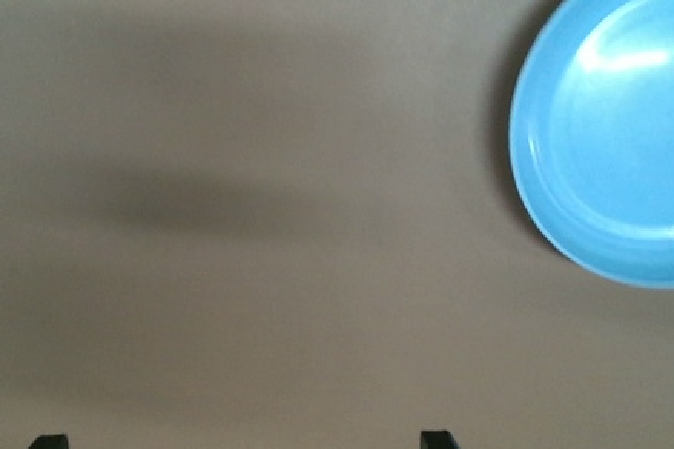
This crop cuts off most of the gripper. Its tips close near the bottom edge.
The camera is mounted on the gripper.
[request] Which way is the blue plate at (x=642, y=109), left or right of the gripper jaws?
[reply] right
[request] How far is the blue plate from me, looking through this camera?
[reply] 338 millimetres
[request] Up or down from the gripper's aim in the wrist cam: how far to the blue plate?
[reply] up: 104 millimetres
